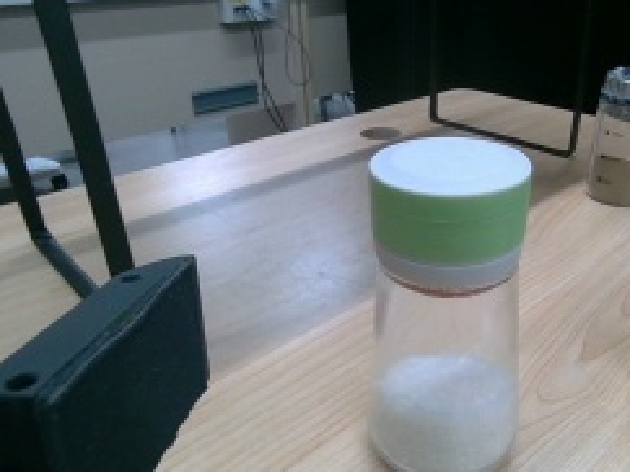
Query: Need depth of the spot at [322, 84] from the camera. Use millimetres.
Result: 1993 mm
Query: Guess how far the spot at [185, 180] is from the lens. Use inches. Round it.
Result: 26 in
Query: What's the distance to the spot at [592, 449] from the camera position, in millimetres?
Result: 271 mm
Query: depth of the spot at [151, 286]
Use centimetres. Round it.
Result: 9 cm
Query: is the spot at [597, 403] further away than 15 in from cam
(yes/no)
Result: no
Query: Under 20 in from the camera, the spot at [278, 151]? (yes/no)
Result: no
